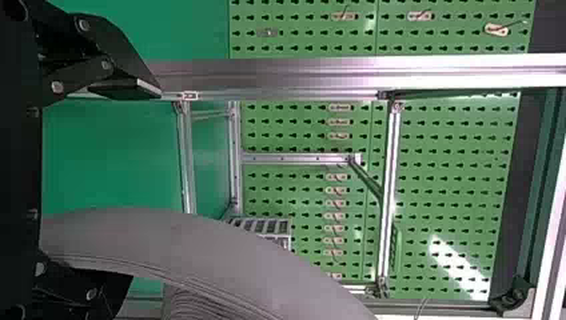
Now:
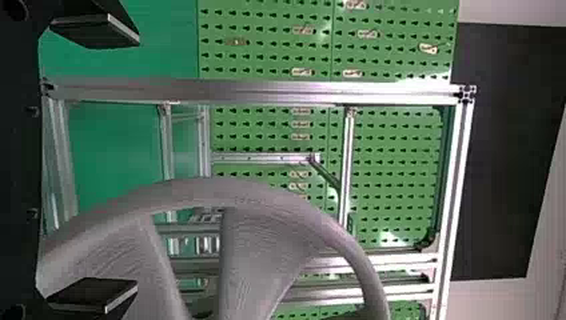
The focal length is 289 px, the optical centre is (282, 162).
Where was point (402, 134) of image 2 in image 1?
[460, 132]
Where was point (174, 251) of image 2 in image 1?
hidden
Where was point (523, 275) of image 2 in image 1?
out of view
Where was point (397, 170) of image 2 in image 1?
[453, 174]
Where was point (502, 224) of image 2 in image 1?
out of view
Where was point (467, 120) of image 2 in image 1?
out of view
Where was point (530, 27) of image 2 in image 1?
out of view
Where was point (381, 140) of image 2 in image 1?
[433, 140]
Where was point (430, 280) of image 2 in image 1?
out of view
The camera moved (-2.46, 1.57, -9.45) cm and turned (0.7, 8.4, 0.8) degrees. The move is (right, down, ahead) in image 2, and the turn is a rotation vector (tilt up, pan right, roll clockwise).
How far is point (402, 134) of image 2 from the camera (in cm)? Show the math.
Match in image 1: (460, 132)
Lens distortion: small
Without the rotation = (460, 132) rotated by (-0.7, -8.4, -0.8) degrees = (406, 136)
Disparity in x = 406 − 402 = 4 px, too small to triangulate
Depth by eye ≈ 118.2 cm
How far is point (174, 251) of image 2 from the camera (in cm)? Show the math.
Match in image 1: hidden, so can't triangulate
Depth by eye ≈ 70.8 cm
